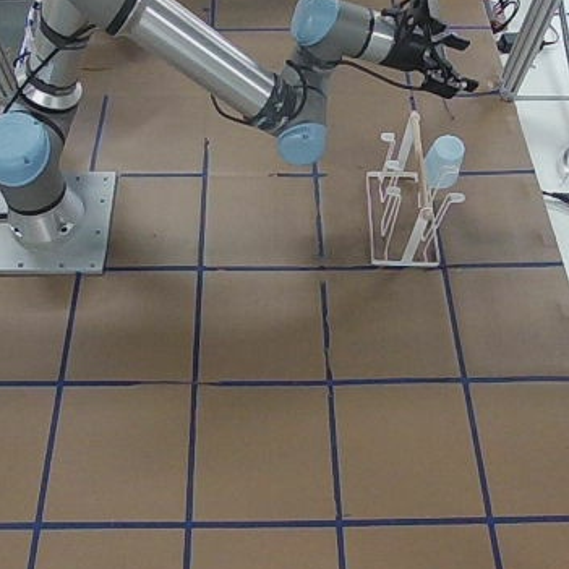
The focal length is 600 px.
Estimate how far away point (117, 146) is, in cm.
134.1
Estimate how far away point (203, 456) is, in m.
1.000
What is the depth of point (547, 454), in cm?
99.0
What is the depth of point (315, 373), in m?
1.068
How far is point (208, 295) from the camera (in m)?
1.151
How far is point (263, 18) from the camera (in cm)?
155.8
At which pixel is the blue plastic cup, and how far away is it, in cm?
(443, 159), 112.1 cm
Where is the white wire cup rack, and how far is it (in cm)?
(402, 221), 121.9 cm
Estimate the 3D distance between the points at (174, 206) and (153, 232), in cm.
7.8
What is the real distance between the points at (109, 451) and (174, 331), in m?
0.243
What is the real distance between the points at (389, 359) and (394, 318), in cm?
8.4
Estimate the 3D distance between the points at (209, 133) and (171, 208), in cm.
22.2
